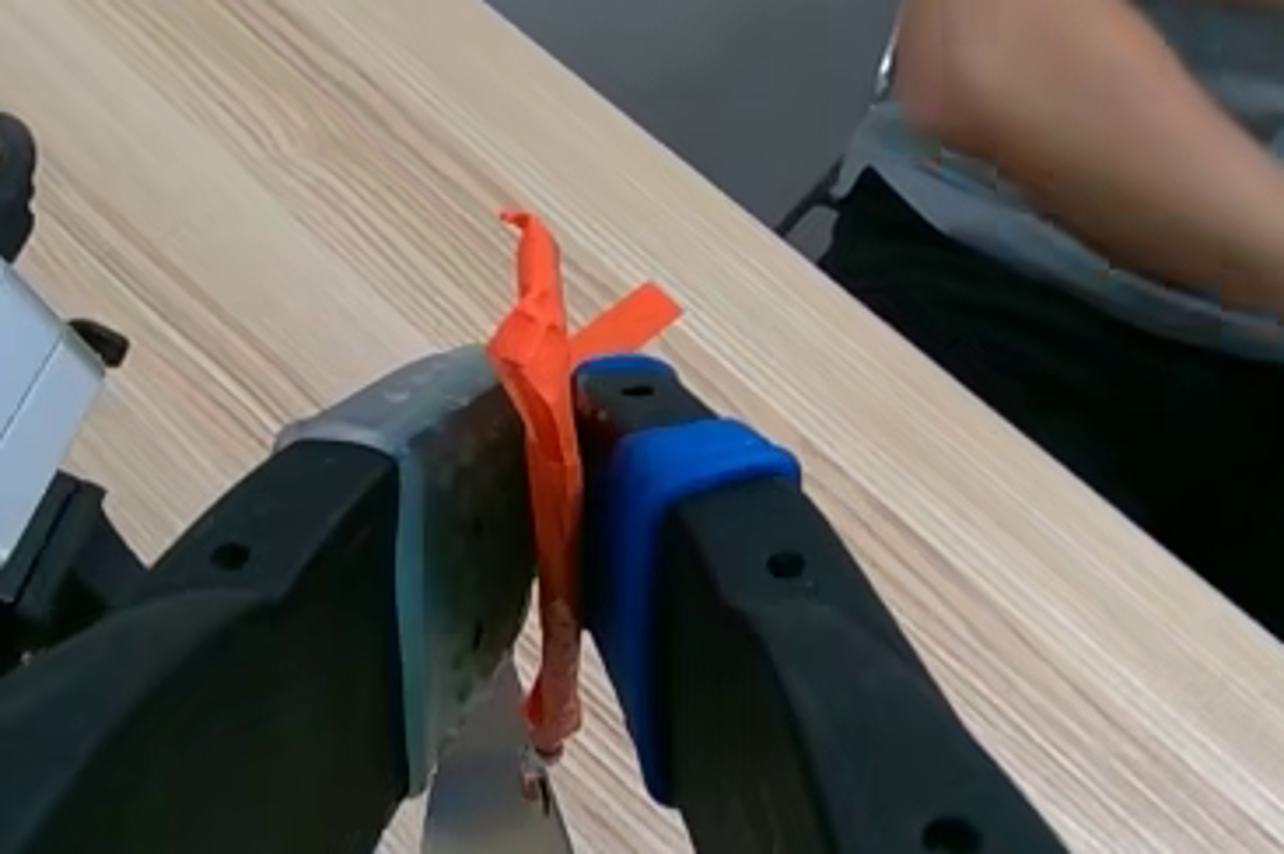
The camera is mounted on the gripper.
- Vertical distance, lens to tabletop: 41.1 cm.
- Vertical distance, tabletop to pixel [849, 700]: 34.3 cm.
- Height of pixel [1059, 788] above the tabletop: 0.0 cm.
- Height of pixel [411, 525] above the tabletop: 32.0 cm.
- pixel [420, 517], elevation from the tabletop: 32.0 cm.
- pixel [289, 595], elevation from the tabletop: 33.2 cm.
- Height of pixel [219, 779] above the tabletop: 32.9 cm.
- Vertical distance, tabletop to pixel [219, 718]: 33.2 cm.
